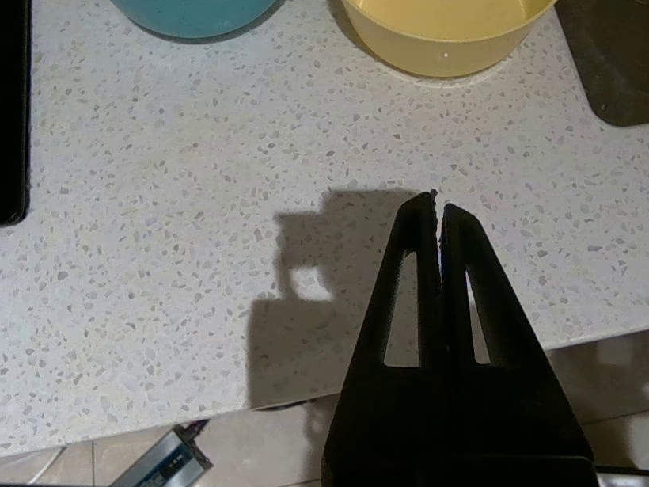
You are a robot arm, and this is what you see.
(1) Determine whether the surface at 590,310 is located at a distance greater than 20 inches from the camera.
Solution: no
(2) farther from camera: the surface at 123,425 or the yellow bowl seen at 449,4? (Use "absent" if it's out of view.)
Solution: The yellow bowl seen at 449,4 is the more distant one.
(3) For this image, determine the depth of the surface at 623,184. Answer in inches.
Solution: Close to 10.0 inches.
